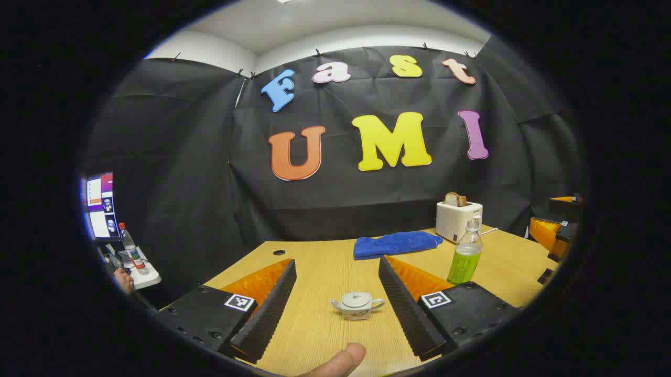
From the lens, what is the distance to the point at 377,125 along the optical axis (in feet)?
2.29

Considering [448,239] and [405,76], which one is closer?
[448,239]

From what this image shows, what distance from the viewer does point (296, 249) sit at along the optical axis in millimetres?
664

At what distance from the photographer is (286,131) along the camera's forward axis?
80.3 centimetres

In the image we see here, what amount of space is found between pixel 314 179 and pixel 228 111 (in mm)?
784

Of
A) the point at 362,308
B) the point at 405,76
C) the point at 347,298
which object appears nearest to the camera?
the point at 362,308

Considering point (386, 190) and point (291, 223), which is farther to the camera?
point (291, 223)

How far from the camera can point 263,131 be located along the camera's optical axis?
2.675ft

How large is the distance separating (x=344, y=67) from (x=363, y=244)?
107.7cm

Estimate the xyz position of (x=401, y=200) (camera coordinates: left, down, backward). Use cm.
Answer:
(-28.8, 4.1, -68.5)

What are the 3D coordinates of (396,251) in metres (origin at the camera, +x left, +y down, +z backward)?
(-0.209, 0.229, -0.518)

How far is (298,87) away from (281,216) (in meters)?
0.85

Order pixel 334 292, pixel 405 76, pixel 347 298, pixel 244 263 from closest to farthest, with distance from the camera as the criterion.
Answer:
pixel 347 298, pixel 334 292, pixel 244 263, pixel 405 76

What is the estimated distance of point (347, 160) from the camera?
0.74m

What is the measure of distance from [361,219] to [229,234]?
692 mm

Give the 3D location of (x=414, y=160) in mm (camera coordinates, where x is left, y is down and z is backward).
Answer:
(-348, -160, -668)

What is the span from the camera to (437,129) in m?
0.63

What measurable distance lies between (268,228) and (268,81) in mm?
1062

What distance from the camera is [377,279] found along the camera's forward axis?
1.253 ft

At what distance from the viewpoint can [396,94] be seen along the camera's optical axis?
67.1 centimetres

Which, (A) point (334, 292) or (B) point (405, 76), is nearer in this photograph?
(A) point (334, 292)

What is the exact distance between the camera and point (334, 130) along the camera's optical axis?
29.72 inches

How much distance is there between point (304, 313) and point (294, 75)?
1.29 m
